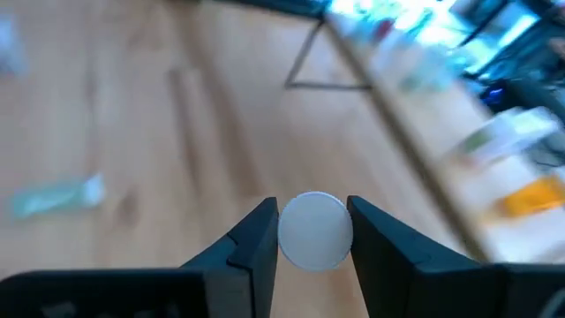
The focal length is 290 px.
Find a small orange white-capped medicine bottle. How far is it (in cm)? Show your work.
Location: (314, 230)
Opposite edges: (315, 192), (315, 271)
Size in the image = 271 − 192 = 79 px
Actual size ≈ 2.5 cm
Depth = focal length × actual size ÷ size in the image = 290 × 2.5 ÷ 79 = 9.2 cm
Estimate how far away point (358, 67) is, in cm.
36.7
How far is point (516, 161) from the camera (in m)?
0.37
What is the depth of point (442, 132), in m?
0.34
